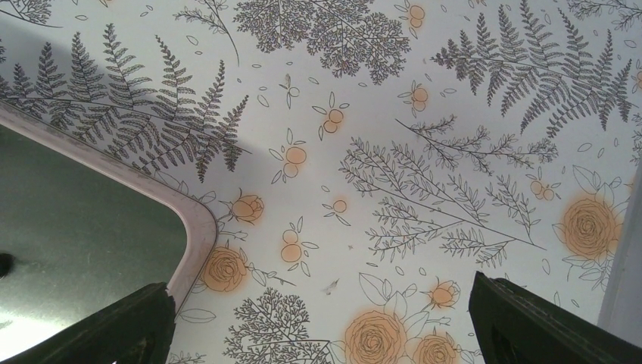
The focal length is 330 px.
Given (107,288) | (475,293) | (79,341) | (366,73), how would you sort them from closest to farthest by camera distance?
1. (79,341)
2. (475,293)
3. (107,288)
4. (366,73)

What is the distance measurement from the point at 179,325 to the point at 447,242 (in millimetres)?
176

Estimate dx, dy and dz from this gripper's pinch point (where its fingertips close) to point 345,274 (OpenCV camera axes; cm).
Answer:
(1.3, 2.3, 11.1)

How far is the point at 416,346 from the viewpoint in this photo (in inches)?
8.18

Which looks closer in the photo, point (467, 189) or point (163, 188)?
point (163, 188)

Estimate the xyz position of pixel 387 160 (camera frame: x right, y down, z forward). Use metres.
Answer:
(0.043, -0.016, 0.216)

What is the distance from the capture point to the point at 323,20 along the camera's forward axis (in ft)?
0.718

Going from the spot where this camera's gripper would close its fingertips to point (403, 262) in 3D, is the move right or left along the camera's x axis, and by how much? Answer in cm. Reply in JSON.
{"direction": "right", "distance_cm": 5.1}

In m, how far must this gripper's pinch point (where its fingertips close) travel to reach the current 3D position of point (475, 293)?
0.044

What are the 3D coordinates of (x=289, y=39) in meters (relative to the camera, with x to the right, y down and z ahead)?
(-0.022, -0.097, 0.215)

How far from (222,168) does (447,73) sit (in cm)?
16.6

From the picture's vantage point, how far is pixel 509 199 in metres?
0.224

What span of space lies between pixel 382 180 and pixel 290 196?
0.201ft

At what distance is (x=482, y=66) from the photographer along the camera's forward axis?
0.756 feet

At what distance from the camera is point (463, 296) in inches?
8.41

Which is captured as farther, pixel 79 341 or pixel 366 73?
pixel 366 73

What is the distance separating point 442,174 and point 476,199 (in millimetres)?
29

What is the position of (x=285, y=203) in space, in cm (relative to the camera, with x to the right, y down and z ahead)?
(-2.3, 1.2, 20.5)

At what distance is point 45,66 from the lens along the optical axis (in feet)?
0.639

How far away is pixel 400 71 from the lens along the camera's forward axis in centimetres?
22.2

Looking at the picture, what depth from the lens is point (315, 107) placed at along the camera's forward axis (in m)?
0.213

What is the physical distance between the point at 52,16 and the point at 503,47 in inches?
11.76

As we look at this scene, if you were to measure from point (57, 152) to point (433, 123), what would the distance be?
9.24 inches

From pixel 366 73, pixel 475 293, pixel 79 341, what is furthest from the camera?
pixel 366 73

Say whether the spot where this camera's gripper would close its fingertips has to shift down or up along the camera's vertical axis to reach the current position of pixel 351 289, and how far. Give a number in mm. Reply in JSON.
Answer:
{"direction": "down", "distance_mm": 32}

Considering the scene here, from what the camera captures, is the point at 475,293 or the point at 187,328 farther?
the point at 187,328

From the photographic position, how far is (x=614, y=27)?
0.246 m
